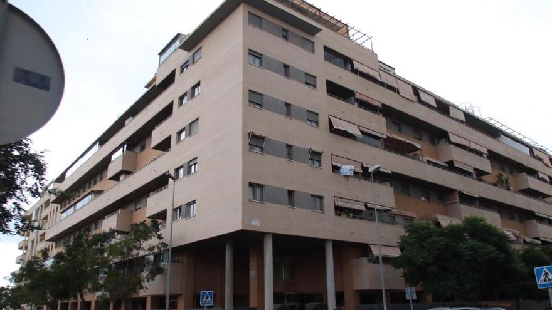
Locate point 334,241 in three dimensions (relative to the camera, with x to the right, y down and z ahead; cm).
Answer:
(387, 577, 3095)

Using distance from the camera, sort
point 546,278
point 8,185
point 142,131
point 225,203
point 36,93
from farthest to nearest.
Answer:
point 142,131, point 225,203, point 8,185, point 546,278, point 36,93

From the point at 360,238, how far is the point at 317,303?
5791mm

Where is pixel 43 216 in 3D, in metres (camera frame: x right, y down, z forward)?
(-38.60, 10.21, 77.06)

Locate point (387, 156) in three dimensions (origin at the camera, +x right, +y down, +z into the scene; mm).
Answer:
(8661, 146, 36094)

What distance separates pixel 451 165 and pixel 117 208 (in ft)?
107

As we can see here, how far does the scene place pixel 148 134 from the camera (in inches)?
1724

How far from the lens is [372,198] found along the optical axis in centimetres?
3334

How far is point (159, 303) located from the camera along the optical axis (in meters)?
33.9

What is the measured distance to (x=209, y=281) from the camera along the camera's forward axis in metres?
33.3

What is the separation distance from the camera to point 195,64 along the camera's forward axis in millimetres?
34969

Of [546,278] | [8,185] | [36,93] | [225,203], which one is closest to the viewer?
[36,93]

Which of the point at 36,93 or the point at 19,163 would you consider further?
the point at 19,163

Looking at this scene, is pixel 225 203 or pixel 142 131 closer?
pixel 225 203

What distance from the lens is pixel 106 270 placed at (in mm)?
32219

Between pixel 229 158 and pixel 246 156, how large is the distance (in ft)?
4.63

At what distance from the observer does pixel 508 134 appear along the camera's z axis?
5662 centimetres

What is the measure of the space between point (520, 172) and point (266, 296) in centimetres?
4445

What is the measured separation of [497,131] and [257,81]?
37.4 m

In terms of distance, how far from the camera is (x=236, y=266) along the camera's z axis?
3594 cm

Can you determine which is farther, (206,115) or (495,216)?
(495,216)

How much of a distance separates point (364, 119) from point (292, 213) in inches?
453

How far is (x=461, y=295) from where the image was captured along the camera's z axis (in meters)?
28.2
